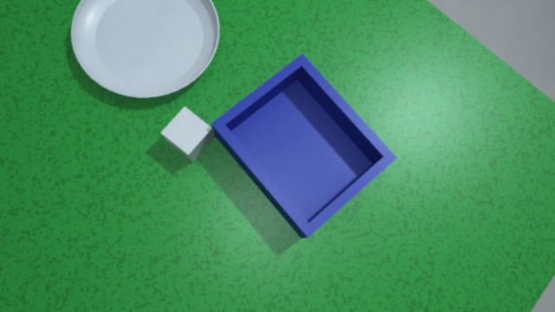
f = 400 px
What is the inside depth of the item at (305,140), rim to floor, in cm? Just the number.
3.1
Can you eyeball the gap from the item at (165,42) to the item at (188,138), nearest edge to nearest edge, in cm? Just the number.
2.2
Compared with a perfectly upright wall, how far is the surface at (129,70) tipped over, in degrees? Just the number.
90
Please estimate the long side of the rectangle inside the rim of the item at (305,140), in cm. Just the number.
10.9
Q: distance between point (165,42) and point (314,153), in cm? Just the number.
18.3
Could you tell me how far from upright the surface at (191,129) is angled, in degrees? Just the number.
90
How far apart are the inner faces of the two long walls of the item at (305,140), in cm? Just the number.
8.8
